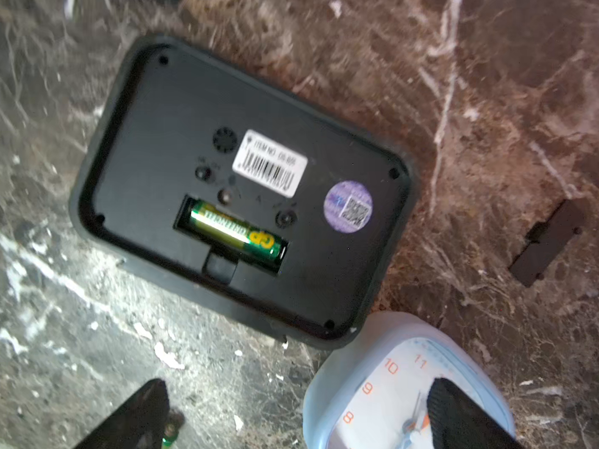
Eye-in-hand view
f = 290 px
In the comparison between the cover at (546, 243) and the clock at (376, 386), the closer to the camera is the clock.
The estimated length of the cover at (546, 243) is 64 millimetres.
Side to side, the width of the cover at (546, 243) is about 23 millimetres.
